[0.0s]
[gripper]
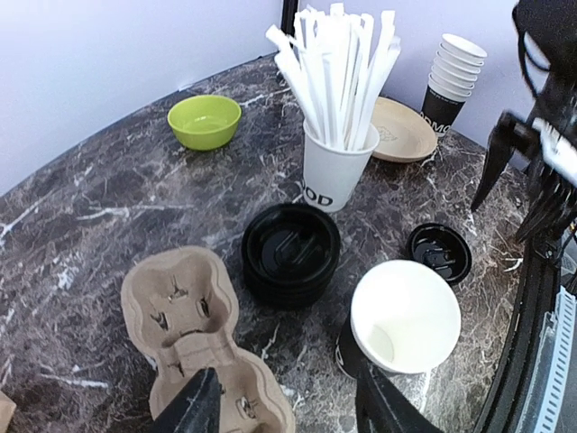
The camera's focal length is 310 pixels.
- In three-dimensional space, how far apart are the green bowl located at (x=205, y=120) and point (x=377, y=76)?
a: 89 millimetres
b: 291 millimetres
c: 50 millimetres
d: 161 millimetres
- b: 291 millimetres
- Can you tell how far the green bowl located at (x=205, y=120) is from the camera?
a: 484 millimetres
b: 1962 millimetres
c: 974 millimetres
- a: 484 millimetres
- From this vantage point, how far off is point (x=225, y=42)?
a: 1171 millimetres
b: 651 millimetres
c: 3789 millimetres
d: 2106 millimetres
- b: 651 millimetres
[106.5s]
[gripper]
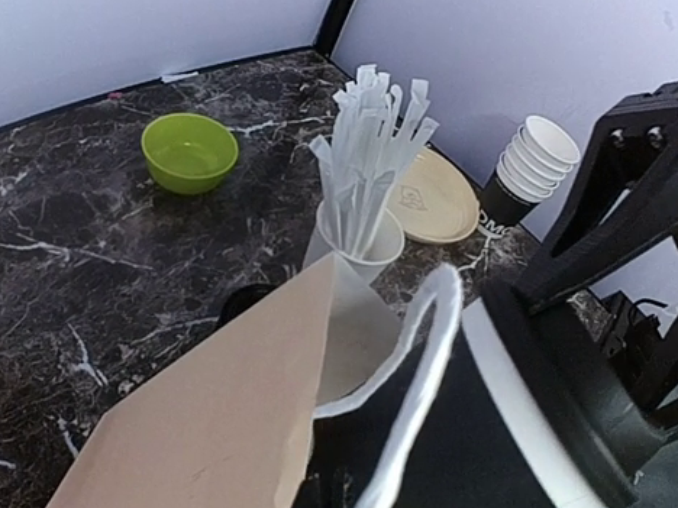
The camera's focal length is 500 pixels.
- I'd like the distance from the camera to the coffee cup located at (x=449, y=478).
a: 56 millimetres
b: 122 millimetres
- b: 122 millimetres
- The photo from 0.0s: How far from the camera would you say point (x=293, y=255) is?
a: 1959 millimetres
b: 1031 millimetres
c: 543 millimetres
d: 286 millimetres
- d: 286 millimetres
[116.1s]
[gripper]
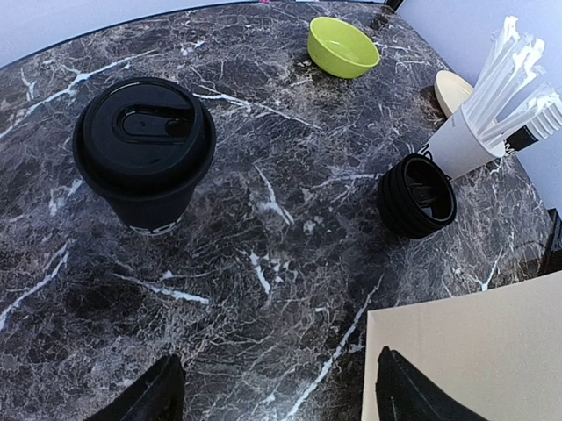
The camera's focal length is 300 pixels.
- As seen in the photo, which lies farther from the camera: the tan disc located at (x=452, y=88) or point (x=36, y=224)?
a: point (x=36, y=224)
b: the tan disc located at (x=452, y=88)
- b: the tan disc located at (x=452, y=88)
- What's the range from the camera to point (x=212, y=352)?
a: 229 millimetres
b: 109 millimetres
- a: 229 millimetres
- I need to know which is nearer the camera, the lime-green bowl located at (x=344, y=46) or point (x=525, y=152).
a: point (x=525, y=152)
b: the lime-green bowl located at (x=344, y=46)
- b: the lime-green bowl located at (x=344, y=46)
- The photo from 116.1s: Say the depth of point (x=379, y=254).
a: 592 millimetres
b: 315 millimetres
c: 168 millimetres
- b: 315 millimetres
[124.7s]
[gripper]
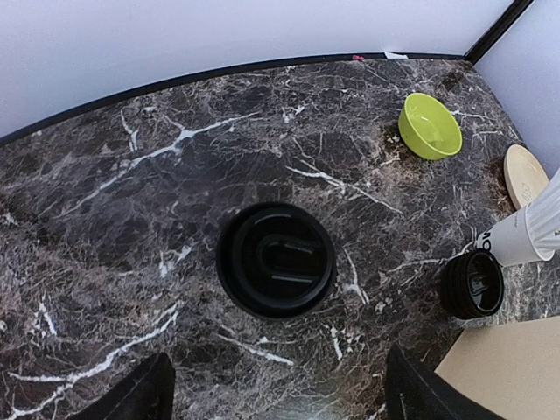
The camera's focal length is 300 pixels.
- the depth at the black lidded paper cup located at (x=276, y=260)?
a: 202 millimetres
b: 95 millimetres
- a: 202 millimetres
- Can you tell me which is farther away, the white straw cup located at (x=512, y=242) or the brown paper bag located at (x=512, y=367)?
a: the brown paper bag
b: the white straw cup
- b: the white straw cup
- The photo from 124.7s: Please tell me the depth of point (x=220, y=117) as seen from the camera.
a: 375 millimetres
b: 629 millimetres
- a: 375 millimetres
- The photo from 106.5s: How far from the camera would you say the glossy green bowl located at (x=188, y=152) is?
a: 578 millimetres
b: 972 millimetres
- a: 578 millimetres
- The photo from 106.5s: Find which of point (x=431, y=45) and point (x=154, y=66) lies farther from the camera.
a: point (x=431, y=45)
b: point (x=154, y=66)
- a: point (x=431, y=45)
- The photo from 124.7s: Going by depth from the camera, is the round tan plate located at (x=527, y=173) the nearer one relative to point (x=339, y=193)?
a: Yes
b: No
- b: No
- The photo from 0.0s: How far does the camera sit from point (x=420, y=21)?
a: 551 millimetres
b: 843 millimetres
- a: 551 millimetres
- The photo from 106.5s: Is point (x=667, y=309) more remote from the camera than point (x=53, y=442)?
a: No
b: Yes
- b: Yes
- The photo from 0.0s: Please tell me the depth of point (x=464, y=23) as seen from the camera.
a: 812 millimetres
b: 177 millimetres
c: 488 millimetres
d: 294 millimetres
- c: 488 millimetres
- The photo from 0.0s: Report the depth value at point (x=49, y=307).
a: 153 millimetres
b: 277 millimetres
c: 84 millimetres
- b: 277 millimetres
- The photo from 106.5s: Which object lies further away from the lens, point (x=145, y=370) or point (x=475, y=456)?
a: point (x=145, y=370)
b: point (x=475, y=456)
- a: point (x=145, y=370)
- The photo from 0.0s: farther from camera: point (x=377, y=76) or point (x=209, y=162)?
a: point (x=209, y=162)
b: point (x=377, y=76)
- a: point (x=209, y=162)
